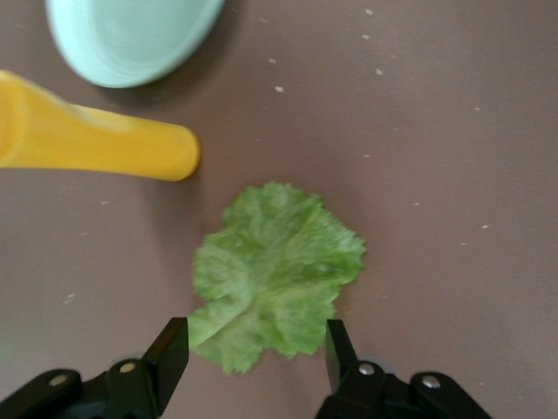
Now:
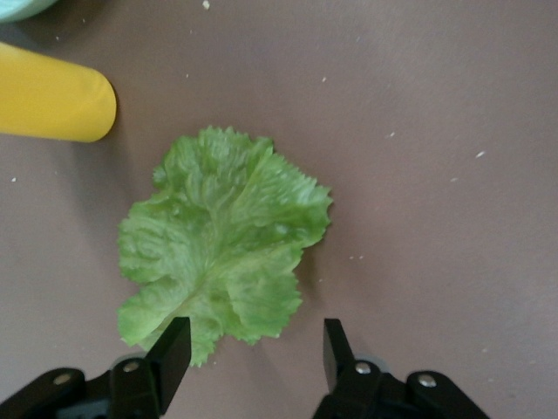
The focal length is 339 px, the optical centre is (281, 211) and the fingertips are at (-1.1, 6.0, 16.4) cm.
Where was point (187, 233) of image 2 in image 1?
[245, 262]
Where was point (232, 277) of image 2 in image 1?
[280, 302]
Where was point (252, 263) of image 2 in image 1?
[298, 292]
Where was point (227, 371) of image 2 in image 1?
[265, 379]
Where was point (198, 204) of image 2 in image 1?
[257, 241]
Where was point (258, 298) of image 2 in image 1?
[301, 321]
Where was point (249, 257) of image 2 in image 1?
[295, 287]
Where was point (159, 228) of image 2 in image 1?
[225, 257]
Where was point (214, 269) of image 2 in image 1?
[265, 294]
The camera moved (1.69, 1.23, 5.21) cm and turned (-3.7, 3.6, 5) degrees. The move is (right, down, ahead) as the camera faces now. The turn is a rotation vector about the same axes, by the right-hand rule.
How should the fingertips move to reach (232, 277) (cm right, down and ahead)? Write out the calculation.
Same point in image 1: (280, 302)
Lens distortion: small
With the camera's turn undone = (280, 302) rotated by (3.7, -3.6, -5) degrees = (266, 280)
Parallax in x = 266 - 232 = 34 px
Pixels from centre = 266 - 281 = -15 px
Depth = (focal length * move right - pixels from centre * move ahead) / parallax = (339 * 1.69 - (-15) * 5.21) / 34 = (572.91 - (-78.15)) / 34 = 651.06 / 34 = 19.1 cm
Right of the camera = (x - centre x) * depth / focal length = (232 - 281) * 19.1 / 339 = -2.8 cm
Down from the camera = (y - centre y) * depth / focal length = (277 - 211) * 19.1 / 339 = 3.7 cm
Offset = (right, down, depth) - fingertips = (-2.8, 3.7, 19.1) - (-1.1, 6.0, 16.4) = (-1.7, -2.3, 2.7) cm
Between the fingers? no
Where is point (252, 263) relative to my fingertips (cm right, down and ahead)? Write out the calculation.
Same point in image 1: (298, 292)
Lens distortion: small
With the camera's turn undone = (298, 292) rotated by (3.7, -3.6, -5) degrees = (283, 268)
Parallax in x = 283 - 252 = 31 px
Pixels from centre = 283 - 281 = 2 px
Depth = (focal length * move right - pixels from centre * move ahead) / parallax = (339 * 1.69 - 2 * 5.21) / 31 = (572.91 - 10.42) / 31 = 562.49 / 31 = 18.1 cm
Right of the camera = (x - centre x) * depth / focal length = (252 - 281) * 18.1 / 339 = -1.5 cm
Down from the camera = (y - centre y) * depth / focal length = (263 - 211) * 18.1 / 339 = 2.8 cm
Offset = (right, down, depth) - fingertips = (-1.5, 2.8, 18.1) - (-1.1, 6.0, 16.4) = (-0.4, -3.2, 1.7) cm
Between the fingers? no
